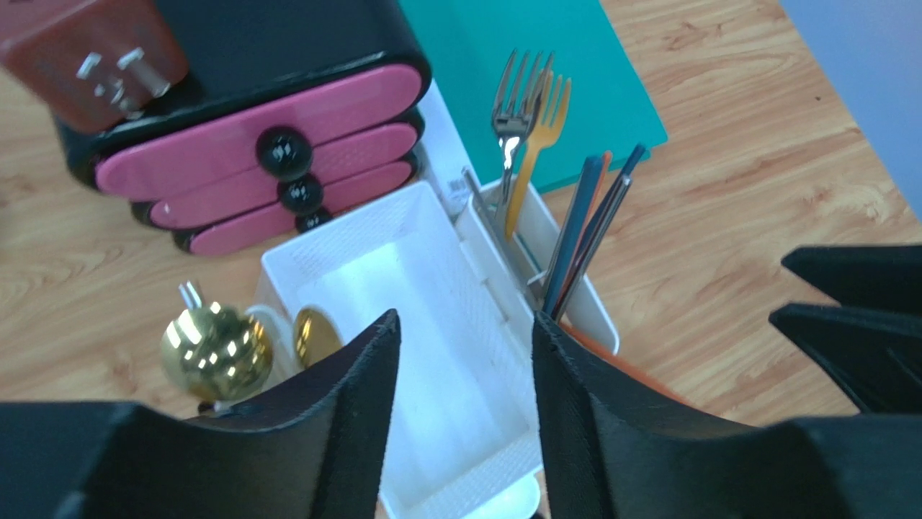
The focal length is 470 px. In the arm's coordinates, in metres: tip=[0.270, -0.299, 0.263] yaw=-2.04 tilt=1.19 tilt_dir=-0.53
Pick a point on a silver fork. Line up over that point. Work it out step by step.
Silver fork: pixel (513, 114)
Going straight down, the gripper lands at: (418, 379)
Offset right in the image ~ 0.037 m
Offset up in the image ~ 0.132 m
Image right, in the arm's axes = (cos(yaw), sin(yaw)) = (cos(-2.04), sin(-2.04)) = (-0.452, -0.892)
Image up, in the arm's axes = (-sin(yaw), cos(yaw)) = (0.892, -0.452)
Move = offset right * image right + offset up * image up = 0.037 * (-0.452, -0.892) + 0.132 * (0.892, -0.452) = (0.101, -0.093) m
Target = tip + move = (0.270, -0.299) + (0.101, -0.093) = (0.371, -0.392) m
Distance to move = sqrt(0.101**2 + (-0.093)**2) = 0.137 m
Already lined up (within 0.02 m)? 0.137 >= 0.02, so no
